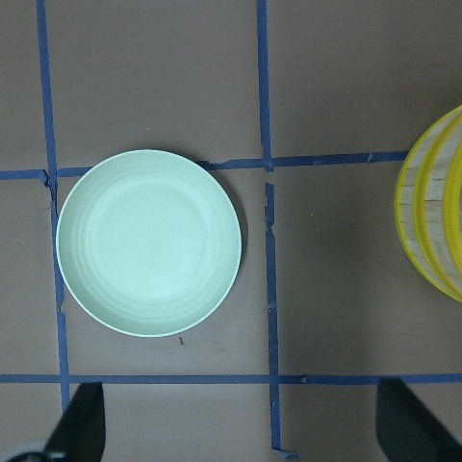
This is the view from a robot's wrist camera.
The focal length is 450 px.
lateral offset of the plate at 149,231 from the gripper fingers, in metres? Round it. left: 0.07 m
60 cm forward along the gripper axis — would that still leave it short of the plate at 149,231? no
